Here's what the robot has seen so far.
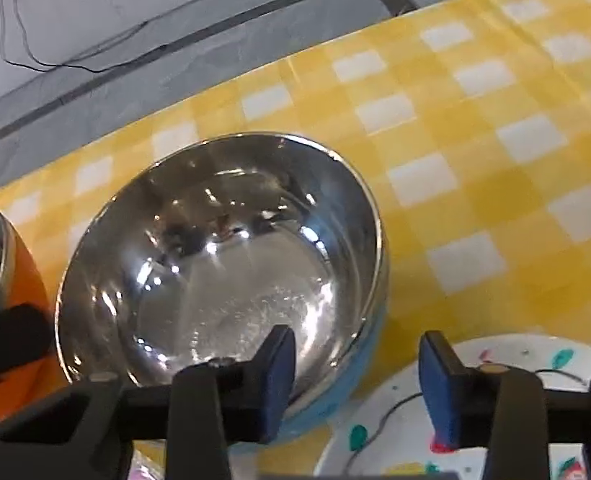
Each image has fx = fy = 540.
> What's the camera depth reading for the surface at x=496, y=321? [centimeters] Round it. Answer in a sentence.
From the lens, the surface at x=496, y=321 is about 21 cm away.
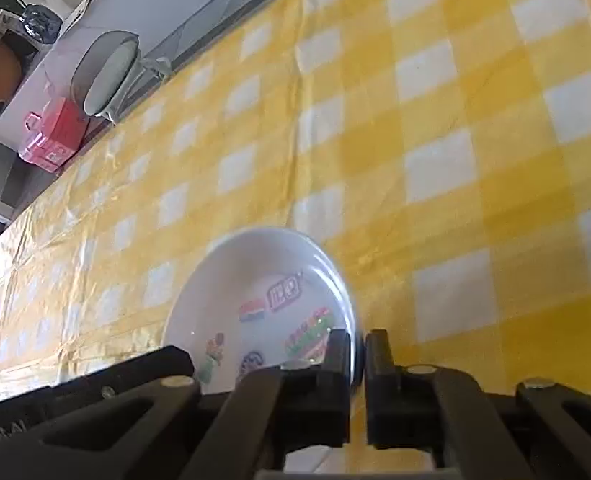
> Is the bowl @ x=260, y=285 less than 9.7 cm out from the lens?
no
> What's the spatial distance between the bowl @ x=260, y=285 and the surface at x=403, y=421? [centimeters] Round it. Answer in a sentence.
The segment joining the bowl @ x=260, y=285 and the surface at x=403, y=421 has a length of 9 cm.
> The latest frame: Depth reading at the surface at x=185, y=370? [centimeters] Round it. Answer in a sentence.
The photo places the surface at x=185, y=370 at a depth of 18 cm.
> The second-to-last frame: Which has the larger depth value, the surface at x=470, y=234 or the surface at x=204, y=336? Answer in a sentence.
For the surface at x=470, y=234 versus the surface at x=204, y=336, the deeper object is the surface at x=470, y=234.
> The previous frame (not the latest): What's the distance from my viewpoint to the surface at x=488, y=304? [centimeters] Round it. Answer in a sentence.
The estimated depth of the surface at x=488, y=304 from the camera is 21 cm.
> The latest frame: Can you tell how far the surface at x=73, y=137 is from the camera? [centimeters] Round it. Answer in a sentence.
The surface at x=73, y=137 has a depth from the camera of 194 cm.
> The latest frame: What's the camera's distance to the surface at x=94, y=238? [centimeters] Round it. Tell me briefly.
The surface at x=94, y=238 sits 41 cm from the camera.
